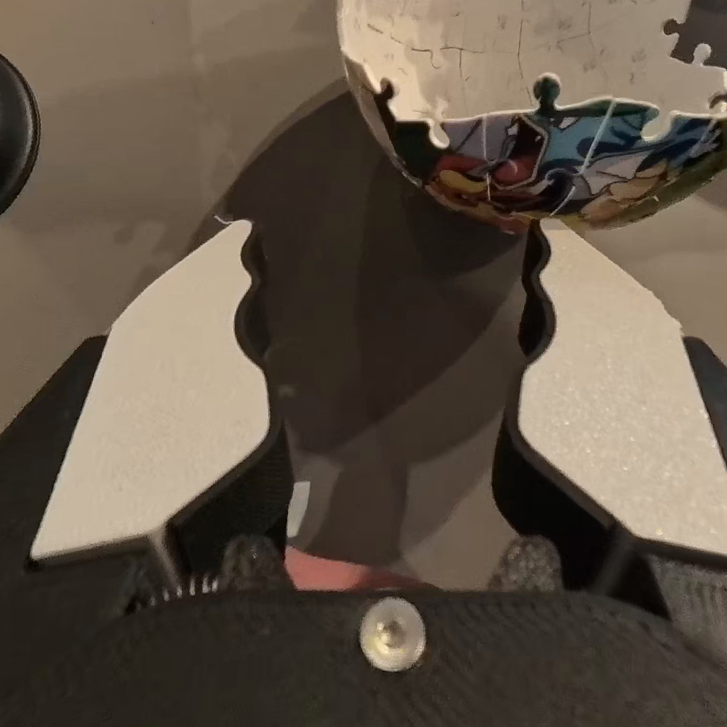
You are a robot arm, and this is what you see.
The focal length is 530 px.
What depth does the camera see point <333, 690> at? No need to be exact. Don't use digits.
fifty-two millimetres

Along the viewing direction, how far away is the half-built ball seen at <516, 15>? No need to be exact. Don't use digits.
one hundred sixty-four millimetres

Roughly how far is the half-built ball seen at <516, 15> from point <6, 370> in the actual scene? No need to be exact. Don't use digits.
two hundred three millimetres

